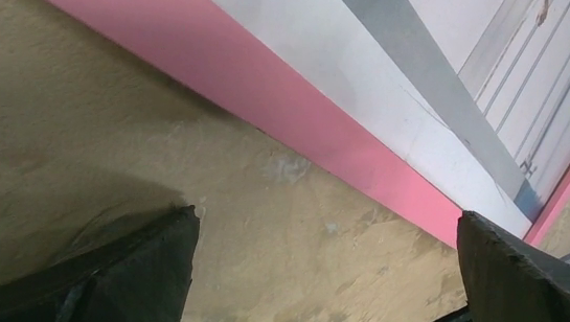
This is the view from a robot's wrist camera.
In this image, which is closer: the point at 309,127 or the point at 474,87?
The point at 309,127
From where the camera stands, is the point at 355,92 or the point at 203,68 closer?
The point at 203,68
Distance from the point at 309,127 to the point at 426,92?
2.6 in
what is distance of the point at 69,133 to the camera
4.8 in
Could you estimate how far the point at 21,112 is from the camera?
4.5 in
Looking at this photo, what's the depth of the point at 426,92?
7.5 in
